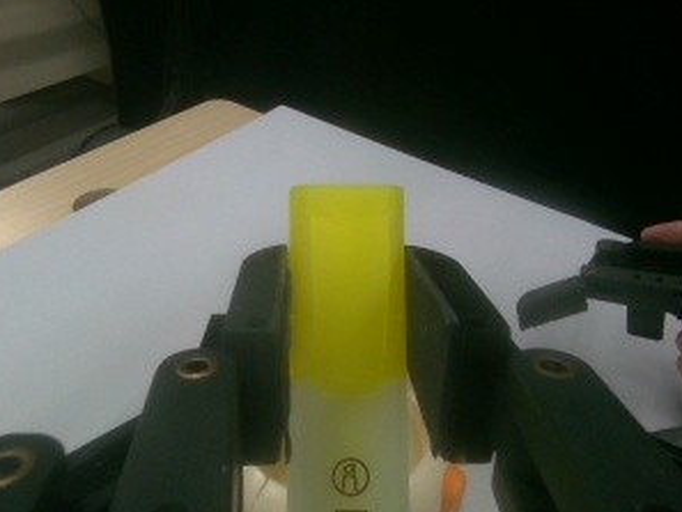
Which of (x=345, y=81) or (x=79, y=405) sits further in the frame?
(x=345, y=81)

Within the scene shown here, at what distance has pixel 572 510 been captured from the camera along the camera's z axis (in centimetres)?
5.1

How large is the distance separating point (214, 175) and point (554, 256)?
1.016 feet

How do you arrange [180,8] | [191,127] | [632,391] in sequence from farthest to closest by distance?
[180,8], [191,127], [632,391]

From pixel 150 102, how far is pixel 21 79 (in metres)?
0.388

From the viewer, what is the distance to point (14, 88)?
139.0 cm

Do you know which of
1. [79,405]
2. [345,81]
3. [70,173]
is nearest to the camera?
[79,405]

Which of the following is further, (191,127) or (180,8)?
(180,8)

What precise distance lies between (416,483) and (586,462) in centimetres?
12.5

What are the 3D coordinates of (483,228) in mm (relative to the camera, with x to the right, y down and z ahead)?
(125, -24, 454)

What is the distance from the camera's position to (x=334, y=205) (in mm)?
85

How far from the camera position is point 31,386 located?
270 mm

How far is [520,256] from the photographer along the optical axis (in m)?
0.432

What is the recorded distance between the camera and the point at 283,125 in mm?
554

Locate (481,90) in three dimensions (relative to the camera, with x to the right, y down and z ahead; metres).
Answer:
(0.216, -0.257, 0.793)

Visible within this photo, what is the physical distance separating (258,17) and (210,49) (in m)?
0.251

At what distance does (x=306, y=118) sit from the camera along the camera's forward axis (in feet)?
1.883

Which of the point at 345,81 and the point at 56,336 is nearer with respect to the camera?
the point at 56,336

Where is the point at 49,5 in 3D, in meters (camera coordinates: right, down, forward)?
(-0.856, -0.737, 1.379)

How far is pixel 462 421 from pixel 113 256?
0.345 m

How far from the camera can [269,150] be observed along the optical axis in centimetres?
51.0

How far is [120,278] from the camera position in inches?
13.56

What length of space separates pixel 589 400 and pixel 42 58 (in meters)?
1.765
